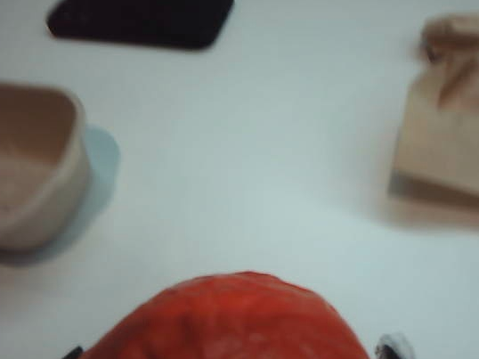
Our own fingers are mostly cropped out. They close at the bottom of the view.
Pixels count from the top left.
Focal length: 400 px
Q: The black phone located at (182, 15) relative to the end effector axis, up/down, as seen from the wrist camera? Measure in metres.
A: 0.030m up
Q: Along the approach direction, how far must the gripper still advance to reach the paper wrapper? Measure in metres.
A: 0.158m
Q: Is the paper wrapper to the gripper's left or to its right?
A: right
